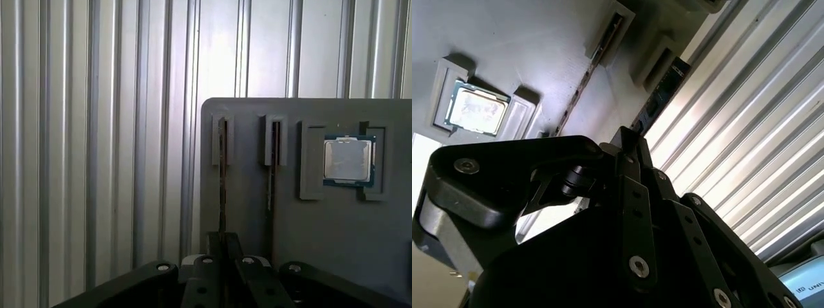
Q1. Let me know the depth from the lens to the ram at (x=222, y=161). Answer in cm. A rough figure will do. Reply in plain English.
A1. I'd say 20 centimetres.

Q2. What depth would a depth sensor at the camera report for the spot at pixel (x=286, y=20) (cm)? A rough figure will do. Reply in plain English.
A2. Estimated at 21 centimetres.

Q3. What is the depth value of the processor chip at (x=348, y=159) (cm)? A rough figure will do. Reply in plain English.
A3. 20 centimetres from the camera.

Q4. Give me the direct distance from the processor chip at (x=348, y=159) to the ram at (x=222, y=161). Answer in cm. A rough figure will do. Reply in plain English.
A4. Close to 9 centimetres.

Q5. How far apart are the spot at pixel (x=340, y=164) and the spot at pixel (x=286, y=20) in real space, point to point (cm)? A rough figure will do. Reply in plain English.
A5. It comes to 12 centimetres.

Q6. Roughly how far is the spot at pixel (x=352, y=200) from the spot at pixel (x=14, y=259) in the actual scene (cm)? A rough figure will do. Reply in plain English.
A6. Looks like 28 centimetres.

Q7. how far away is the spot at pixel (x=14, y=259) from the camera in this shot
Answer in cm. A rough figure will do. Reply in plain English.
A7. Around 22 centimetres.

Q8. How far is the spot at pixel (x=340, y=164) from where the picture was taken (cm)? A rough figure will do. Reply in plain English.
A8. I'd say 20 centimetres.

